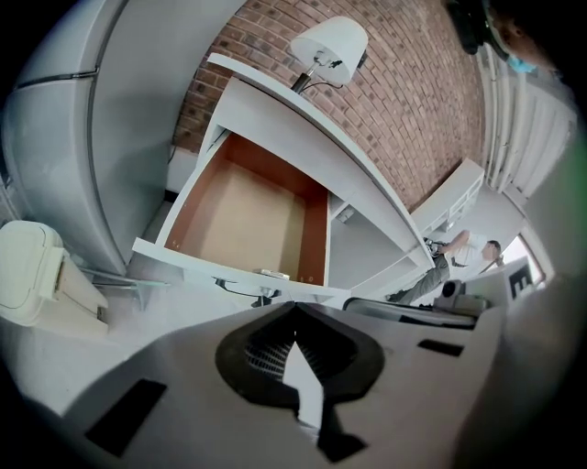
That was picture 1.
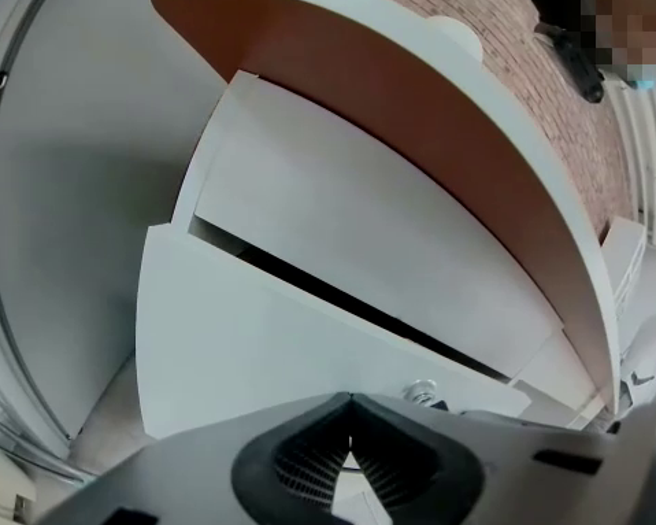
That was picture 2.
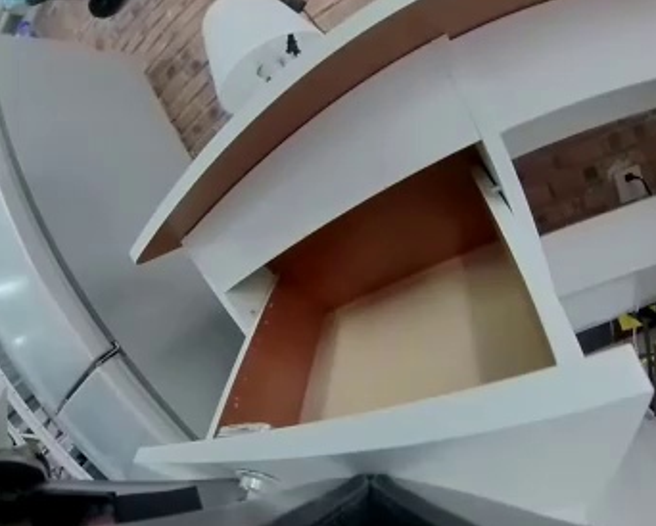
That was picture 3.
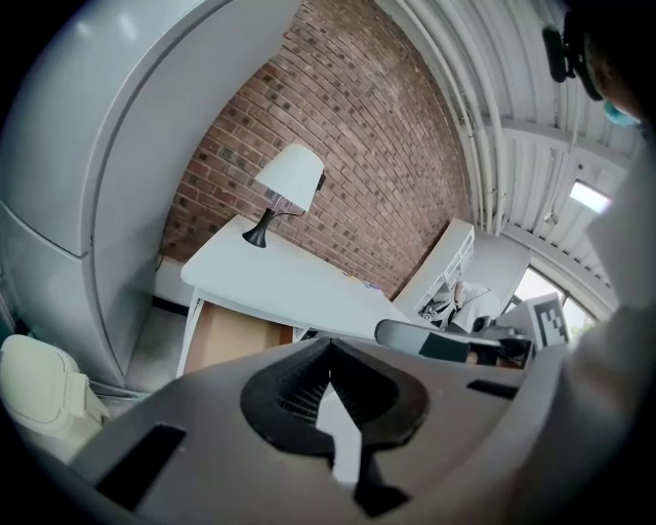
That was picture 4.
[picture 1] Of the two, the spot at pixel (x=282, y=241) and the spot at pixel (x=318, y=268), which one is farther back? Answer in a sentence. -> Seen from the camera, of the spot at pixel (x=282, y=241) and the spot at pixel (x=318, y=268) the further one is the spot at pixel (x=282, y=241).
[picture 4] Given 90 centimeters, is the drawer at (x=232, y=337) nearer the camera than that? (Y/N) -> Y
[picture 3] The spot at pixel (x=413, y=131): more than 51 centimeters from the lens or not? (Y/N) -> N
